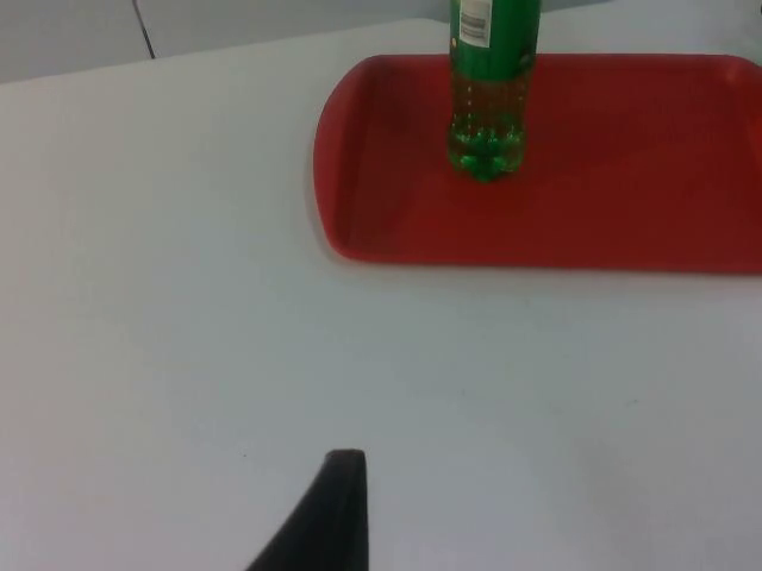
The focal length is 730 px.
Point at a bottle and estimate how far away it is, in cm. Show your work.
Position in the image: (493, 32)
Endpoints: (452, 89), (526, 90)
Span in pixels = √((526 − 452)² + (90 − 89)²) = 74 px
True span ≈ 5.3 cm
Depth = focal length × true span ÷ span in pixels = 730 × 5.3 ÷ 74 = 52.3 cm
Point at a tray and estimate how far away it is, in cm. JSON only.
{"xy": [638, 177], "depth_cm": 57.1}
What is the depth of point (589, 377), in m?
0.460
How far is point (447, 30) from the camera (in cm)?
72.7
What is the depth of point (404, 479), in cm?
42.1
